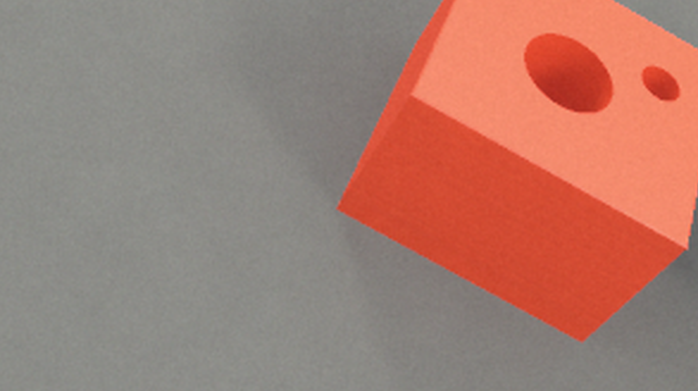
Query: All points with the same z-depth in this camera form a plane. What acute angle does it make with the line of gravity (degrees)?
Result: 50
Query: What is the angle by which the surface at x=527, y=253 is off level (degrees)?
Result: 90
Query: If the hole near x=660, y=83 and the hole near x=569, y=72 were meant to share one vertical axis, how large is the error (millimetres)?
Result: 27
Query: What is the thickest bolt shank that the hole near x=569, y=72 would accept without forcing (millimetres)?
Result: 24
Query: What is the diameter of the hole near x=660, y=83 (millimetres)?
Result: 11
